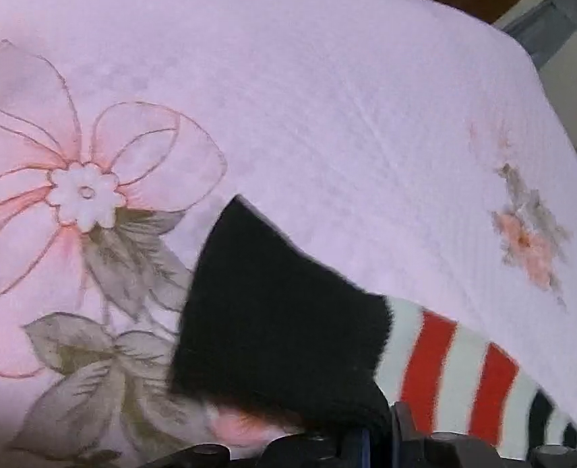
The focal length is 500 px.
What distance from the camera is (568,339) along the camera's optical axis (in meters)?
0.218

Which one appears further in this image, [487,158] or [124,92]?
[487,158]

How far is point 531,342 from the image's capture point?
0.193m

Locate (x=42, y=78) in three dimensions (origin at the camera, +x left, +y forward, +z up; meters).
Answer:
(0.062, 0.111, 0.040)

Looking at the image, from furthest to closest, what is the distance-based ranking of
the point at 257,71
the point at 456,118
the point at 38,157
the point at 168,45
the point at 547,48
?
the point at 547,48 → the point at 456,118 → the point at 257,71 → the point at 168,45 → the point at 38,157

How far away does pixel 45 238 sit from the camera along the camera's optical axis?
0.095 m

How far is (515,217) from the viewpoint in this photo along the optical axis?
250 millimetres

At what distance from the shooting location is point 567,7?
143.5 cm

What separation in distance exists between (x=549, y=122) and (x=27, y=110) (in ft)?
1.397

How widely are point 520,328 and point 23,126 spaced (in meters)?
0.192

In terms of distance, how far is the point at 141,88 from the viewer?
13.1cm

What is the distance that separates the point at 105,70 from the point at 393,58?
0.544 feet

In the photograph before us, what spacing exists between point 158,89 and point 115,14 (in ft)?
0.107

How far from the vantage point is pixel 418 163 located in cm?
20.9

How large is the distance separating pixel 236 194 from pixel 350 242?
4.0cm

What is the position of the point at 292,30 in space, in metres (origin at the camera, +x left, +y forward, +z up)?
(0.001, 0.198, 0.084)

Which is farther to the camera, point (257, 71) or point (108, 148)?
point (257, 71)

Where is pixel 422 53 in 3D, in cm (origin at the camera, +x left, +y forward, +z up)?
(-7.5, 27.8, 10.8)

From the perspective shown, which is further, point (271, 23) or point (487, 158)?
point (487, 158)

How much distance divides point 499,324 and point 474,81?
0.196m

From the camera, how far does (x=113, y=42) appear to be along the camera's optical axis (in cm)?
13.3

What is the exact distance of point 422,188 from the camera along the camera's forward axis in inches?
7.84

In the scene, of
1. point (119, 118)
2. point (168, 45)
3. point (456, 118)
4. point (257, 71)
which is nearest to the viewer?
point (119, 118)
